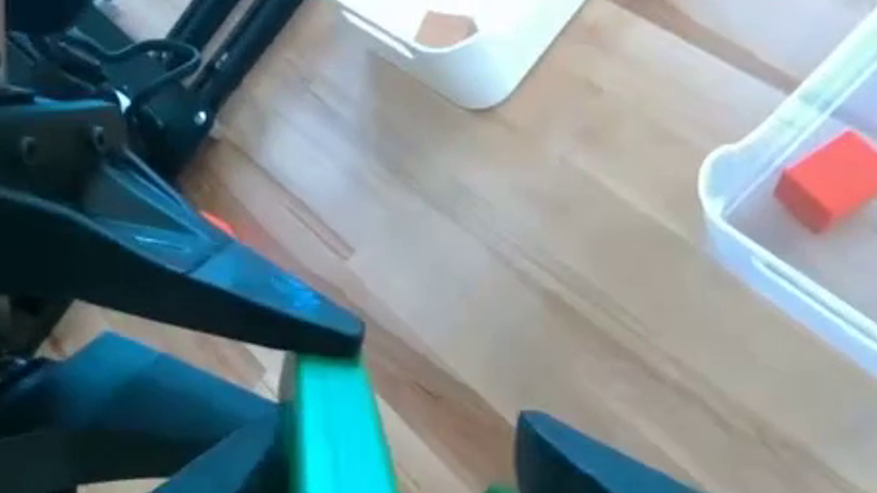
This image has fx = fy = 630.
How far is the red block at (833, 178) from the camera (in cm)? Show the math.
Real size ≈ 3.4 cm
Endpoints: (814, 149), (855, 210)
Size in the image = √((855 − 814)² + (210 − 149)²) = 73 px
Depth = focal length × real size ÷ size in the image = 630 × 3.4 ÷ 73 = 29.3 cm
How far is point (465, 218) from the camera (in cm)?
38.7
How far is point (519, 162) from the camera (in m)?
0.378
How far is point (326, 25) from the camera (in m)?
0.459
